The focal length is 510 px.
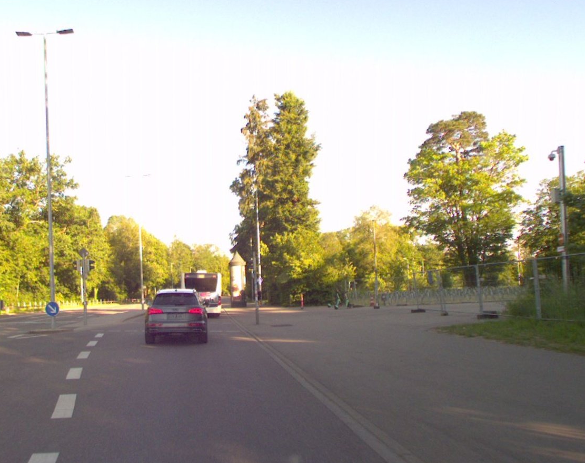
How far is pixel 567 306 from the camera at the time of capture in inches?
645

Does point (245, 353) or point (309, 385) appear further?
point (245, 353)

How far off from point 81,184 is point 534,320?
65.9 meters

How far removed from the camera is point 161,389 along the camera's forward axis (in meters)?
7.21

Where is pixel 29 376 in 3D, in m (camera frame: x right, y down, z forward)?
(-4.67, 2.51, 8.11)

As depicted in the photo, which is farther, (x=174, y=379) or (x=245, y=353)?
(x=245, y=353)

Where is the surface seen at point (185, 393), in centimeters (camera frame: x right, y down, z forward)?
(-156, 229, 700)

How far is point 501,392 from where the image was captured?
7.11m

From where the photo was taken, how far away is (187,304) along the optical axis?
1385cm

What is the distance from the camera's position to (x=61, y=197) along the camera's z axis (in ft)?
232

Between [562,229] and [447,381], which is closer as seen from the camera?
[447,381]

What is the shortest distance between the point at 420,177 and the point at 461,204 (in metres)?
5.64

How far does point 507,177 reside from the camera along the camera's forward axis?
6823 centimetres

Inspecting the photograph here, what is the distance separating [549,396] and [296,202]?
54425mm

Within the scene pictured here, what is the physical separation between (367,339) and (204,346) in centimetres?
431

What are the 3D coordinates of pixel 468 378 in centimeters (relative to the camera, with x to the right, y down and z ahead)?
(246, 216, 807)

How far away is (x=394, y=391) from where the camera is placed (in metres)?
7.28

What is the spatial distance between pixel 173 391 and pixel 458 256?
60.9 meters

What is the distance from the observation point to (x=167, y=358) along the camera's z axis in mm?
10697

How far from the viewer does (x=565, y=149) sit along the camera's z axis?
67.7 feet

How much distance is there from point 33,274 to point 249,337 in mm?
53121

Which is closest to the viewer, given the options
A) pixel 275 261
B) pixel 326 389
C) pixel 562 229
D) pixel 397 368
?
pixel 326 389

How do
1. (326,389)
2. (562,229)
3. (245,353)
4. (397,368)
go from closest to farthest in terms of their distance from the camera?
1. (326,389)
2. (397,368)
3. (245,353)
4. (562,229)
